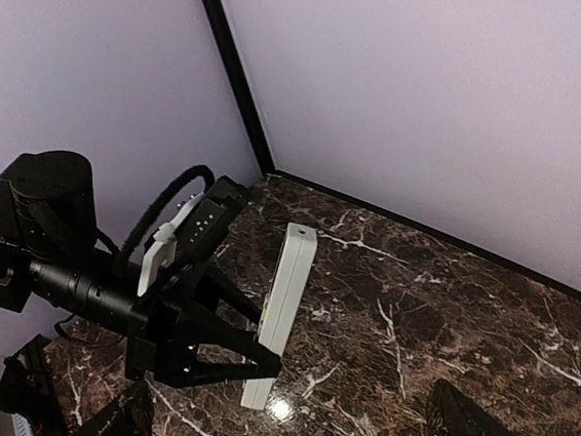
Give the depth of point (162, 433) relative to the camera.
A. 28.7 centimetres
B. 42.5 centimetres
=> B
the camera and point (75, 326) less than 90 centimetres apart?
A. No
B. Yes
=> B
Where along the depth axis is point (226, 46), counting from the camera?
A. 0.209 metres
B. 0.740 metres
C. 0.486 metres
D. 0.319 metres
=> B
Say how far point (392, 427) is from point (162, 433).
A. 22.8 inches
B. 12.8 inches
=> B
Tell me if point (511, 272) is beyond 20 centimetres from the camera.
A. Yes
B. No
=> A
